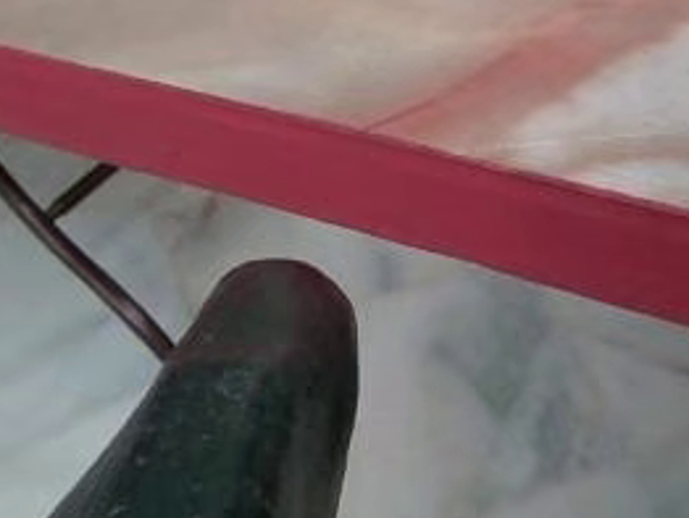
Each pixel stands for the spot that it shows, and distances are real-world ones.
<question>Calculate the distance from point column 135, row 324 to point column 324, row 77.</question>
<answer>0.99 metres</answer>
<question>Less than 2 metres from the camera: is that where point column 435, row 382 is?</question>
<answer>yes</answer>
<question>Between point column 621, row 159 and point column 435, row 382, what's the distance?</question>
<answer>0.91 metres</answer>
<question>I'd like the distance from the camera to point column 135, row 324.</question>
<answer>1.10 metres</answer>
